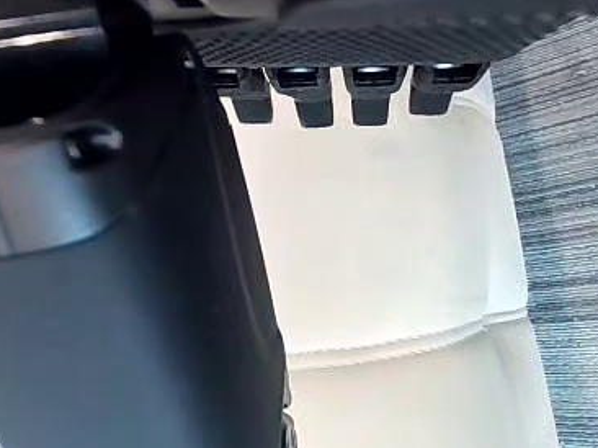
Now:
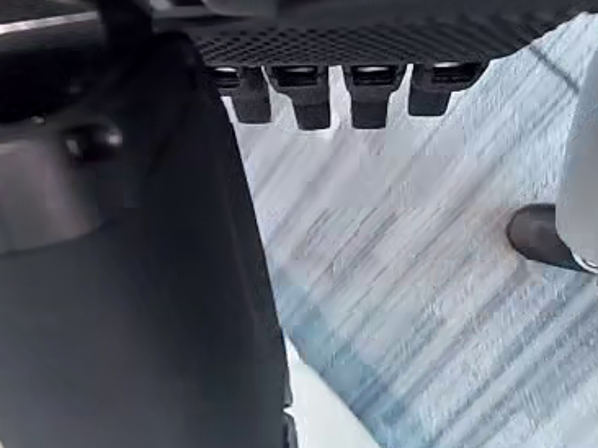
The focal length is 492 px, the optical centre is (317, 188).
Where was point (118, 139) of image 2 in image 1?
on the gripper
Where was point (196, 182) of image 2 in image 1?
on the gripper
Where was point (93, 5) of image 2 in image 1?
on the gripper
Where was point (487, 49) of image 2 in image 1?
on the gripper
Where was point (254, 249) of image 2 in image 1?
on the gripper
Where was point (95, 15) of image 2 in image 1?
on the gripper
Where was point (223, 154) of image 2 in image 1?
on the gripper
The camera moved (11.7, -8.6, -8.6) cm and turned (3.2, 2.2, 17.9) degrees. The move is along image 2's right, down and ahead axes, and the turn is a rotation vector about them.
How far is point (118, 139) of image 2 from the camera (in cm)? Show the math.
Match in image 1: it moves with the camera, so can't triangulate
Depth by eye ≈ 4.6 cm
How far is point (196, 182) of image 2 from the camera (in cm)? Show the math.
Match in image 1: it moves with the camera, so can't triangulate
Depth by eye ≈ 5.6 cm
